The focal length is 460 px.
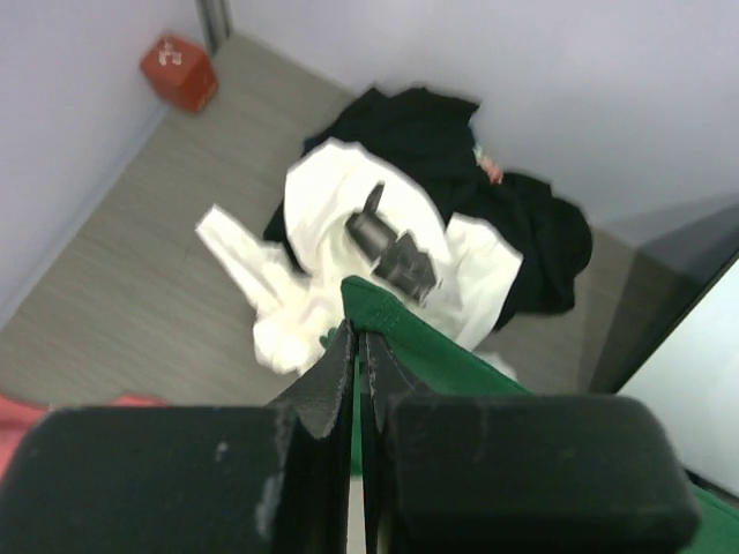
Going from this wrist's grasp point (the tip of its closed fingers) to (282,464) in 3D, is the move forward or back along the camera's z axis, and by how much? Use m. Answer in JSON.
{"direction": "back", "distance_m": 0.116}

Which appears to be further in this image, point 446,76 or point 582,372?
point 582,372

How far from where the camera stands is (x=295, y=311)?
1.456 feet

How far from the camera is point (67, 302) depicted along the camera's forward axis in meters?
0.473

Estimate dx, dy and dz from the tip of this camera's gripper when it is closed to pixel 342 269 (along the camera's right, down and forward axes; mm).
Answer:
(-22, -27, 263)

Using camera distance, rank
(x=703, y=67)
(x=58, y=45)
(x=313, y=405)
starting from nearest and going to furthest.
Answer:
(x=313, y=405), (x=703, y=67), (x=58, y=45)

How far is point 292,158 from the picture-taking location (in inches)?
21.54

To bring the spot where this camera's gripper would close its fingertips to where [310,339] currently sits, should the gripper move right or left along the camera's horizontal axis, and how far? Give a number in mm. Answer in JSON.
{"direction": "left", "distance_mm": 55}

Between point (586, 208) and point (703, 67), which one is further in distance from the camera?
point (586, 208)

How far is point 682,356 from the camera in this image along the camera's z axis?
0.455 meters

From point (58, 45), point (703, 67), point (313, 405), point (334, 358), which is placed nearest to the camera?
point (313, 405)

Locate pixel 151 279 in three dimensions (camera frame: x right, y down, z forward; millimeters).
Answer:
(-238, 0, 491)

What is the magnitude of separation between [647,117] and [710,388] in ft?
0.926

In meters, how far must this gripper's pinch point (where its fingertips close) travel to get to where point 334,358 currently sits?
0.035

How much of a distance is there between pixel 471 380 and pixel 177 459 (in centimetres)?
13.1

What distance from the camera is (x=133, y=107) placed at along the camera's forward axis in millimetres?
512

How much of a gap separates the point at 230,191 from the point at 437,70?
0.267m

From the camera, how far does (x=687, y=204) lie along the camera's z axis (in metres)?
0.478

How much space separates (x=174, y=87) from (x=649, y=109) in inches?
18.71

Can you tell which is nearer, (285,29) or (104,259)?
(104,259)

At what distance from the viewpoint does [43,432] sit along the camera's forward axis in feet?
0.109

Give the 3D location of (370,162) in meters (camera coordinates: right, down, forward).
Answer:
(0.000, -0.105, 0.406)

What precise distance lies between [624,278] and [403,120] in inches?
13.60

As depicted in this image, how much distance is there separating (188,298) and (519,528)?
1.661 feet

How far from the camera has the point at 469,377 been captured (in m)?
0.152

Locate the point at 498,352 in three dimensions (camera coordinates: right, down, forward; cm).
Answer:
(14.8, 8.5, 52.4)

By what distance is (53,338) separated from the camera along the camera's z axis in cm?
46.3
